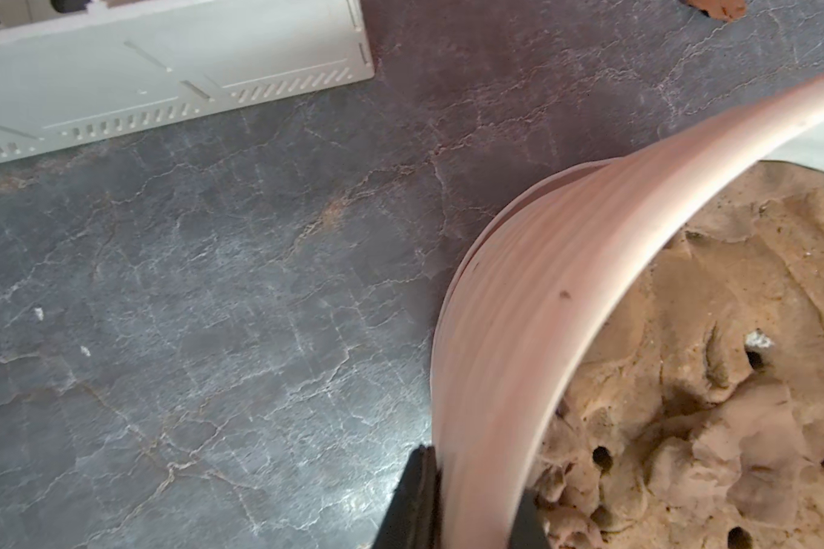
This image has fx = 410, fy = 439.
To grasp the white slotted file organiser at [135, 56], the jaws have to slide left.
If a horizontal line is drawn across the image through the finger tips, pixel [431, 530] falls below it.
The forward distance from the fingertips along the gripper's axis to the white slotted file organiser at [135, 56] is 10.5 centimetres.
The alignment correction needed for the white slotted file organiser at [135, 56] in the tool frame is 12.4 centimetres left and 7.5 centimetres up.
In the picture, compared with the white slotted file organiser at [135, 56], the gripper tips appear lower.
